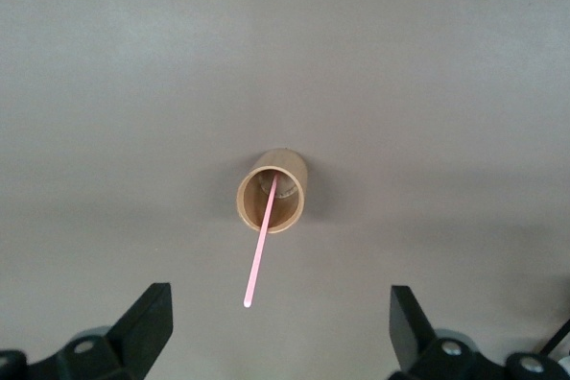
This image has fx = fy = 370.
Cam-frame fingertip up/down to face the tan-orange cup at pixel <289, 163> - up
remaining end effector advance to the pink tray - not in this picture
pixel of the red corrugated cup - not in frame
